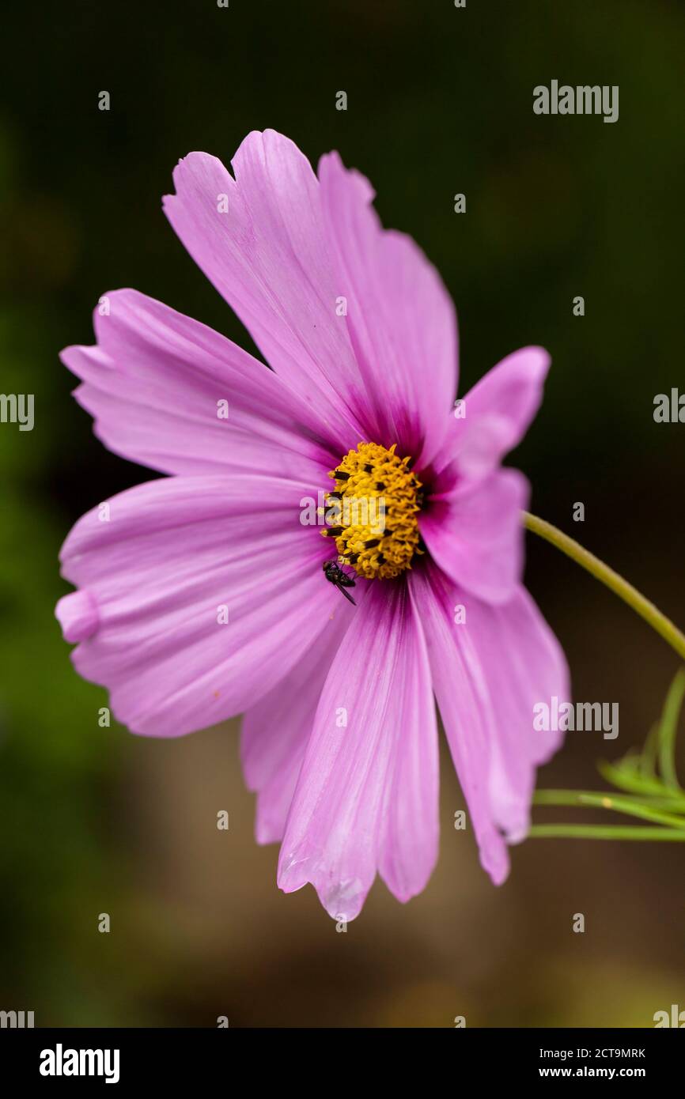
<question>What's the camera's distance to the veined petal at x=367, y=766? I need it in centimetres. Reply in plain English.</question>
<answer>The distance from the camera to the veined petal at x=367, y=766 is 15.1 cm.</answer>
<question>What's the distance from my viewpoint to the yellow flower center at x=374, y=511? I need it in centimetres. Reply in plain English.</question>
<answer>The range from the camera to the yellow flower center at x=374, y=511 is 15.6 cm.</answer>
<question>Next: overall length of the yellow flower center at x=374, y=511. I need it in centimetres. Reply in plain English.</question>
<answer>The length of the yellow flower center at x=374, y=511 is about 1.3 cm.</answer>
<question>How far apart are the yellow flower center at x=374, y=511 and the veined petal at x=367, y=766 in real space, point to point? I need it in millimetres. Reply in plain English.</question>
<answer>The veined petal at x=367, y=766 lies at a distance from the yellow flower center at x=374, y=511 of about 24 mm.</answer>
